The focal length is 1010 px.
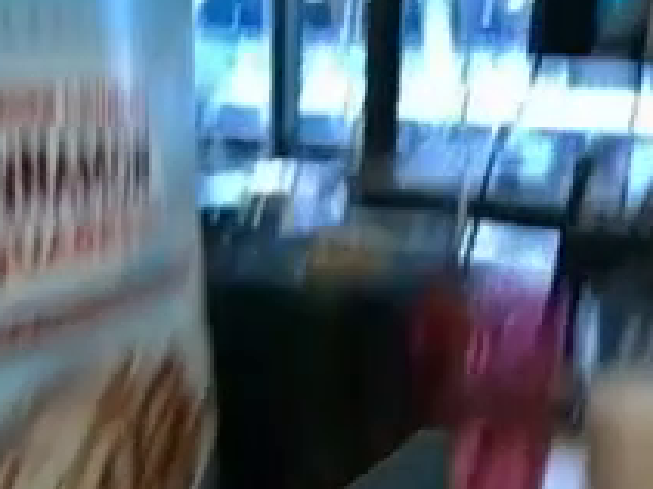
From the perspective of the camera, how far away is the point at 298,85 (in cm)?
378.3

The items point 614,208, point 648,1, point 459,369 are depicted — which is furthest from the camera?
point 648,1

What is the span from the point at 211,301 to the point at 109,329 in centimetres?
12.5

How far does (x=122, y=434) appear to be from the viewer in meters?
0.45

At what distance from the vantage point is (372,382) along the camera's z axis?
553 millimetres

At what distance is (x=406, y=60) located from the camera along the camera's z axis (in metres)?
1.31

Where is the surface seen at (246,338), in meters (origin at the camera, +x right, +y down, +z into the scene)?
(-0.040, 0.051, 0.561)

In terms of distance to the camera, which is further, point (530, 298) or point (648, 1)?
point (648, 1)

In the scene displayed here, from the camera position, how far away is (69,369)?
16.61 inches

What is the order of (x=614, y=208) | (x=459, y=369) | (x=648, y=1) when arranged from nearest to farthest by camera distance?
(x=459, y=369) → (x=614, y=208) → (x=648, y=1)

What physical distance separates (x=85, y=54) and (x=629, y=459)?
334mm

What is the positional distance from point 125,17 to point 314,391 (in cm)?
21.7

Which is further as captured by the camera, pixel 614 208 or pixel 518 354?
pixel 614 208

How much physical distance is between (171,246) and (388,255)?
0.604 ft

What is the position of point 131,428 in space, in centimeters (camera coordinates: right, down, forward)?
(-8.2, 8.1, 46.1)

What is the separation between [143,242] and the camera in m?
0.46

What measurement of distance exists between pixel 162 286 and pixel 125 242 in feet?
0.11

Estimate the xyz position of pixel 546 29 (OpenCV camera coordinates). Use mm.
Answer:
(222, -218, 1002)

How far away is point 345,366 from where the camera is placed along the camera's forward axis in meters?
0.55

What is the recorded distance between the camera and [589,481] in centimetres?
55.1

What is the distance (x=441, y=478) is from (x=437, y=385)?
0.41 meters

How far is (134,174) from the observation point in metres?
0.45
